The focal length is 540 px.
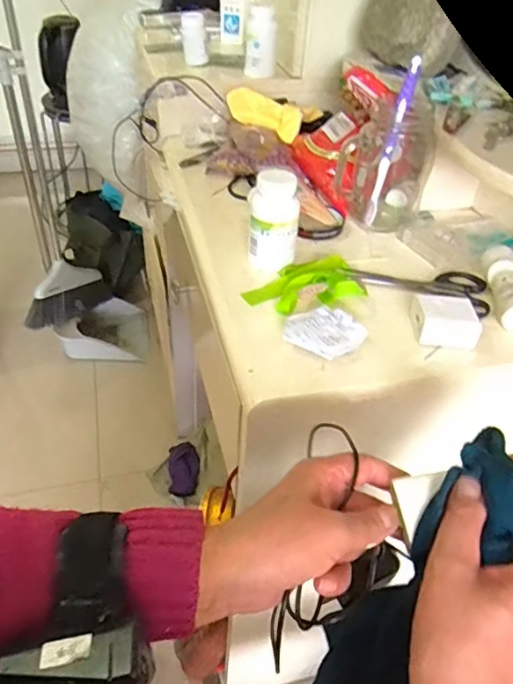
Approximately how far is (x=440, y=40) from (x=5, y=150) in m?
2.379

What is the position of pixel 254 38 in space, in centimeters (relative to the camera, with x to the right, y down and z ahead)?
(-0.3, -46.4, 82.6)

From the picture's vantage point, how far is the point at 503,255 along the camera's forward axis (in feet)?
1.893

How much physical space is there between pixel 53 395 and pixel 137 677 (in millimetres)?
1486

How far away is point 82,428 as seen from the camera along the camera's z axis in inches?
63.87

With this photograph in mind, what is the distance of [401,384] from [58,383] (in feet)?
4.488

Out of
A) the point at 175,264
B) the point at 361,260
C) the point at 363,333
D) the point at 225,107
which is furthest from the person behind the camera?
the point at 175,264

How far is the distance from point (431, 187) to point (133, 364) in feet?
3.619

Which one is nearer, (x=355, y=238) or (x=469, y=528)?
(x=469, y=528)

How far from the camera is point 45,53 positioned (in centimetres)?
168.1

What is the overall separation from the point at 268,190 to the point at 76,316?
45.02 inches

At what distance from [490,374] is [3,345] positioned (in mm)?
1450

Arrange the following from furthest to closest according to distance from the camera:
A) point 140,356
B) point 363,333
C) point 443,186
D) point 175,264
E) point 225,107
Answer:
point 140,356
point 175,264
point 225,107
point 443,186
point 363,333

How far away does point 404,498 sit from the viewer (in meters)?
0.340

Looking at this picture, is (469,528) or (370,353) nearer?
(469,528)

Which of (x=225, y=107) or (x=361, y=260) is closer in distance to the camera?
(x=361, y=260)

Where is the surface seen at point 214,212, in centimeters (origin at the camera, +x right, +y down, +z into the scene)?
(-5.7, -17.3, 71.9)

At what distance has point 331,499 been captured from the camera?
0.329m

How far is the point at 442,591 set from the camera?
0.940ft

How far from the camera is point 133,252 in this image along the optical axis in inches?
66.89

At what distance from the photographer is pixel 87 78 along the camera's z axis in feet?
4.084

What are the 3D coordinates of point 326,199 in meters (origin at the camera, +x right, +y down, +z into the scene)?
(0.092, -0.190, 0.716)

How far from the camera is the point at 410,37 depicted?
0.689m
